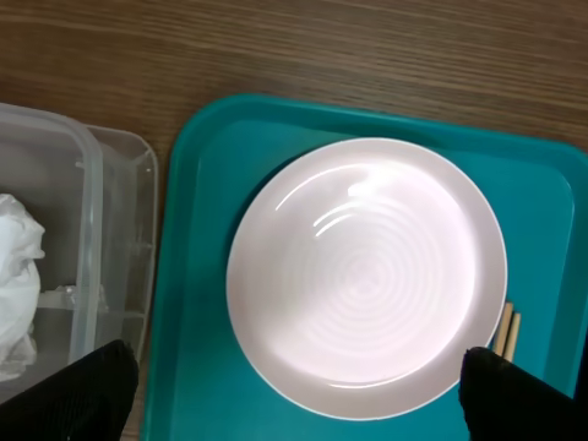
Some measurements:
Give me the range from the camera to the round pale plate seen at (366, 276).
~272 mm

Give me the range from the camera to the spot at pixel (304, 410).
~282 mm

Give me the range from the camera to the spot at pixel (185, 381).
~272 mm

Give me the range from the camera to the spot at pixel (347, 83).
~266 mm

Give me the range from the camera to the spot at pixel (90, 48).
~249 mm

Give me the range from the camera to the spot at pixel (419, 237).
~272 mm

